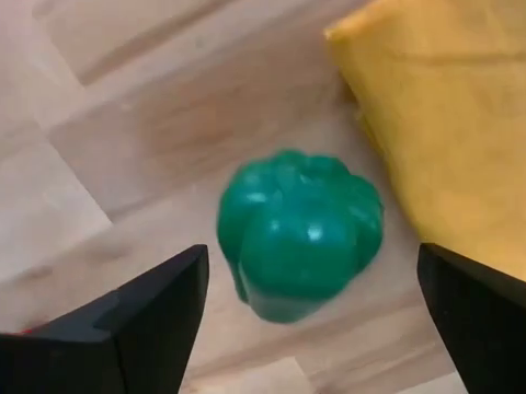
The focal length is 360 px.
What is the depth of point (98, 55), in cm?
11.1
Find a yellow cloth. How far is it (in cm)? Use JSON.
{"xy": [488, 78], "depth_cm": 10.1}
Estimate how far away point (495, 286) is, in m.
0.075
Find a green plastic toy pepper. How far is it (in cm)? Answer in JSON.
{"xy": [300, 209], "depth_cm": 8.9}
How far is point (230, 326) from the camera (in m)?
0.150
